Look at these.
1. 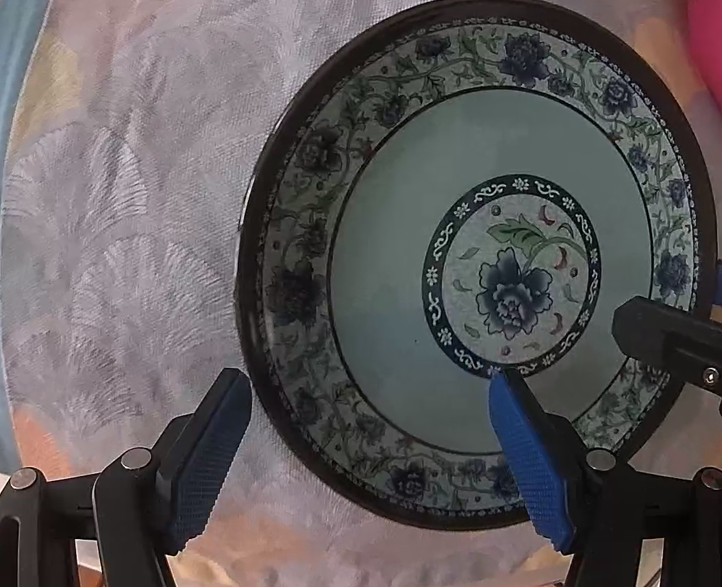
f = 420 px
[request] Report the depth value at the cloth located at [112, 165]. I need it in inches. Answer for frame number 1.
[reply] 4.6 inches
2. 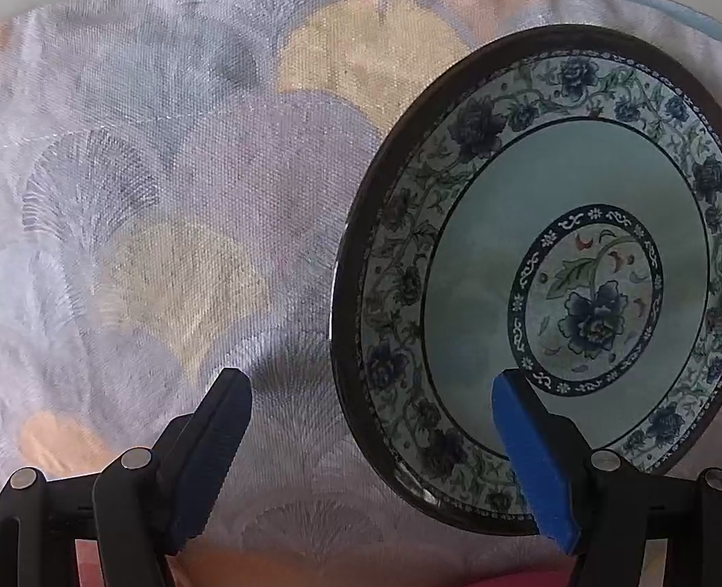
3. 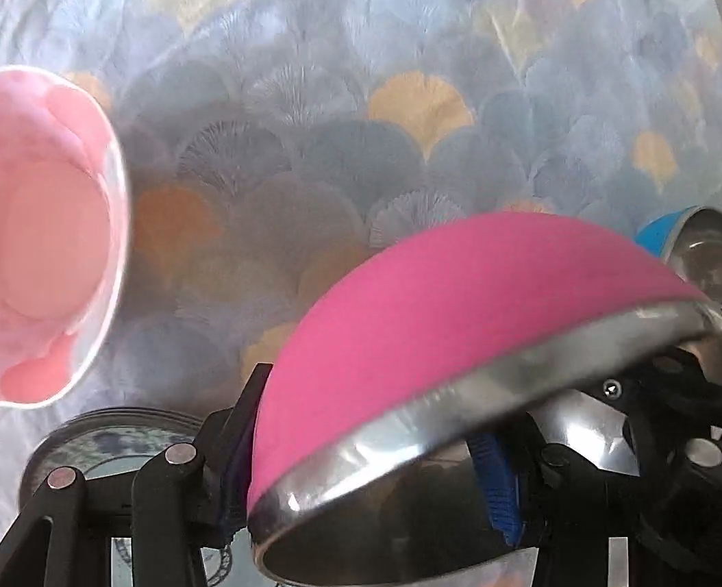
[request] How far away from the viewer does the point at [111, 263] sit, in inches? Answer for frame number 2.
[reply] 4.7 inches
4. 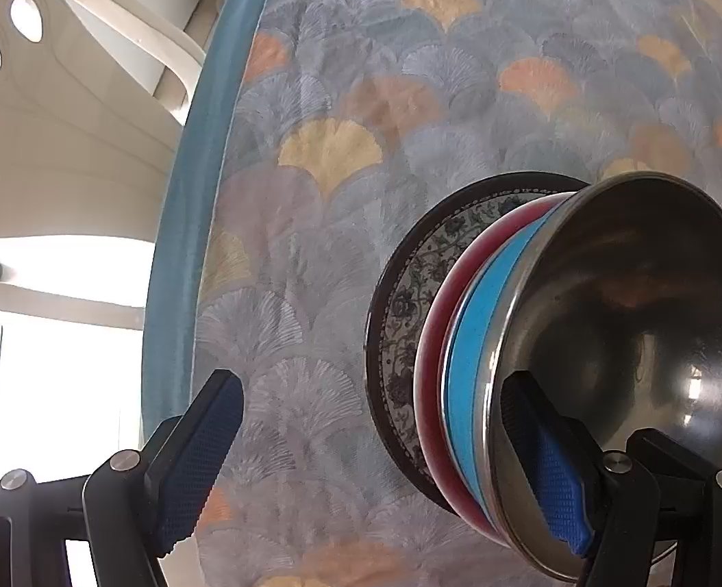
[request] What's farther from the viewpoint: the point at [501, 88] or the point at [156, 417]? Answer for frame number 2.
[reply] the point at [156, 417]
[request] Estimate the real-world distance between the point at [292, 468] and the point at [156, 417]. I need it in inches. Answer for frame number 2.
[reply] 2.0 inches
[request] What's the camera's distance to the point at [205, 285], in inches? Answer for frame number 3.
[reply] 7.1 inches
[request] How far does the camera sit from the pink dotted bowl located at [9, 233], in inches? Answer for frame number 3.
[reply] 6.0 inches
